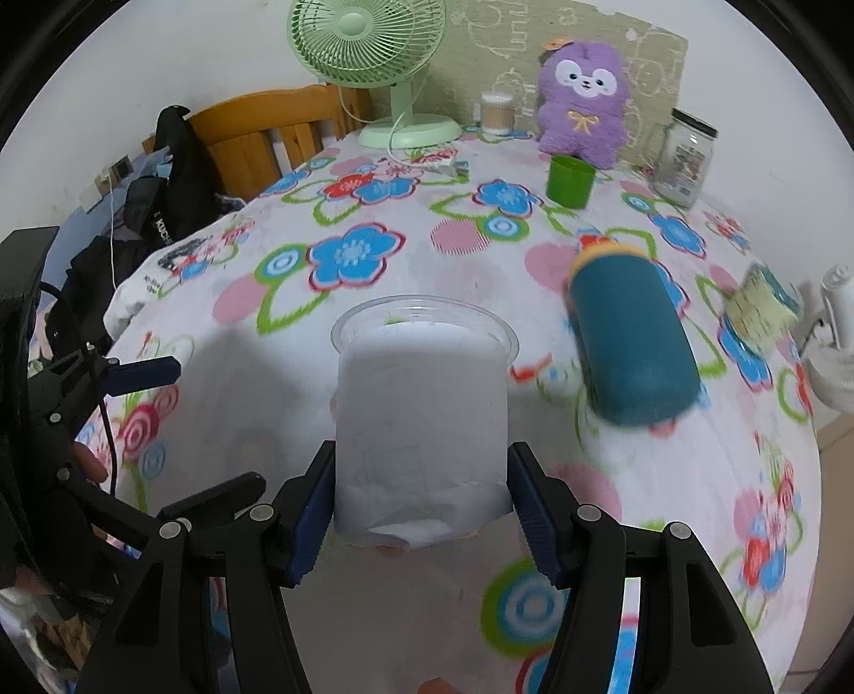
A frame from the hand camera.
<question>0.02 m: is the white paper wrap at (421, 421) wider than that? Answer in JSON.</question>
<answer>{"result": true}</answer>
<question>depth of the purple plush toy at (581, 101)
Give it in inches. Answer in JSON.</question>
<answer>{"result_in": 12.1}</answer>
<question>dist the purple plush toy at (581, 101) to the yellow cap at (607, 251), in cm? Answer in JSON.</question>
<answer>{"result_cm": 34.0}</answer>
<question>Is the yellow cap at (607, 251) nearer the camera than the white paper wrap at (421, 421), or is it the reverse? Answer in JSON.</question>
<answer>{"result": "white paper wrap"}</answer>
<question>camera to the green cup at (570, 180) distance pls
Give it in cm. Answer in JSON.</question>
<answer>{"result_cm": 27.5}</answer>
